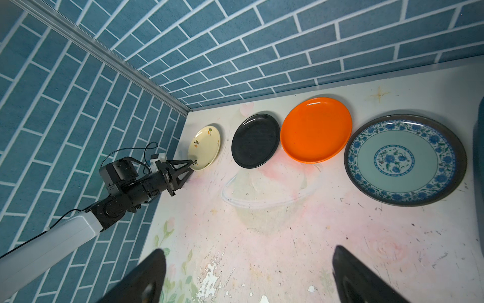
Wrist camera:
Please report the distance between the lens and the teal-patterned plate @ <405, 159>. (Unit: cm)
It's roughly 28.8 cm from the lens.
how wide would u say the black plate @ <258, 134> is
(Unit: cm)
I'd say 15.0 cm.
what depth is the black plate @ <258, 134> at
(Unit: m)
Its depth is about 0.473 m.
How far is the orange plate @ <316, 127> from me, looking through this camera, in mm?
390 mm or so.
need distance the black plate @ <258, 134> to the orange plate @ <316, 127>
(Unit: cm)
About 15.3 cm, straight-line.
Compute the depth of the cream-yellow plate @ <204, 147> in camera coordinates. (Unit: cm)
That's 59.8 cm.
